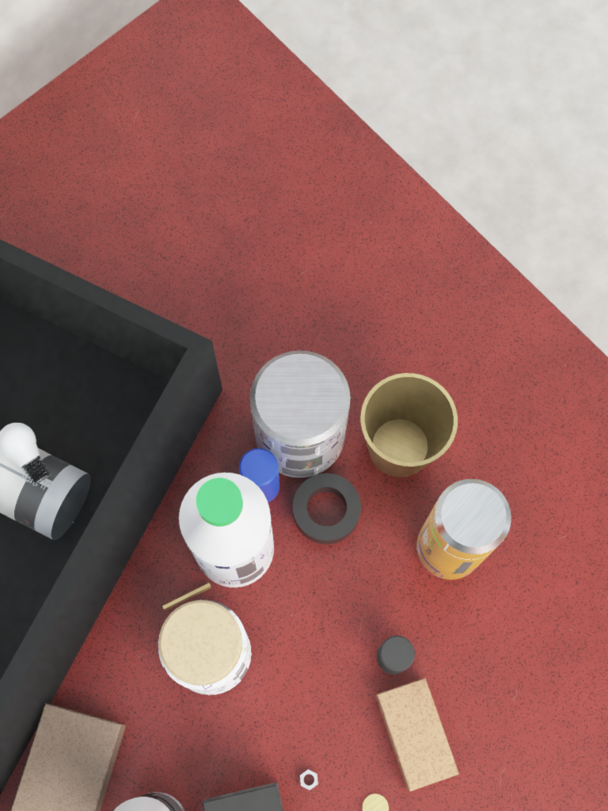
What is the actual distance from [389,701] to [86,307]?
1.235 ft

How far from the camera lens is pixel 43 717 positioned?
0.841 meters

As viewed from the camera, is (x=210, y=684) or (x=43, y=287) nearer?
(x=210, y=684)

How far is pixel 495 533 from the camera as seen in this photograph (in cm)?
77.5

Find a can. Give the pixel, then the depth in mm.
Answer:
(300, 412), 824 mm

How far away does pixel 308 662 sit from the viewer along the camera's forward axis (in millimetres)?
880

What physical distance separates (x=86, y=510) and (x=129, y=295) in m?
0.190

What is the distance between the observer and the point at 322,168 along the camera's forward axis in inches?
39.53

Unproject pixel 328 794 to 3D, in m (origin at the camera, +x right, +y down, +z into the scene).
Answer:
(0.019, 0.294, 0.852)

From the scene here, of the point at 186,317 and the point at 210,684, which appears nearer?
the point at 210,684

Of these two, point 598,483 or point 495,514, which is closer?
point 495,514

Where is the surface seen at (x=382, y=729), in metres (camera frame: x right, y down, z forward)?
(0.061, 0.249, 0.866)

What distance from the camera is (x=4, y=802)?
849 millimetres

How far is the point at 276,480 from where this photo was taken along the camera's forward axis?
34.29 inches

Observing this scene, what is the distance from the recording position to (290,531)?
35.82 inches

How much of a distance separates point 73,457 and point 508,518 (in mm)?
363

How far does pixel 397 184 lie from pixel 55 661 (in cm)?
49.8

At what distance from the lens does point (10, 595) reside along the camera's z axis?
89.1 centimetres

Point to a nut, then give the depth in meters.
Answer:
(310, 786), 0.847 meters
